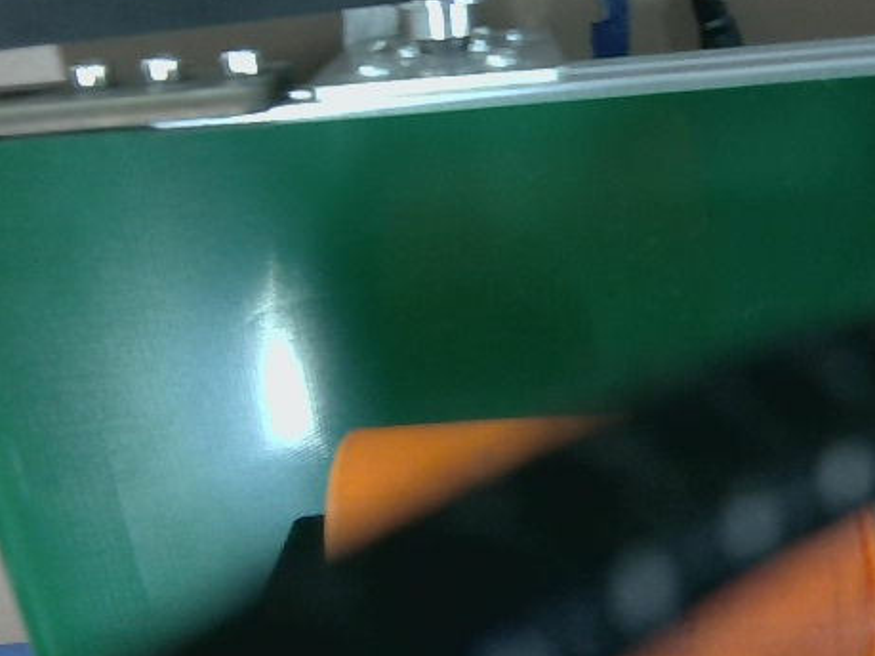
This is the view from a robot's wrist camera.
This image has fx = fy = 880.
Operator: What's the fingertip-to-target distance if the target is the orange cylinder at (811, 613)? Tell me briefly.
Robot: Around 4.0 centimeters, I'd say.
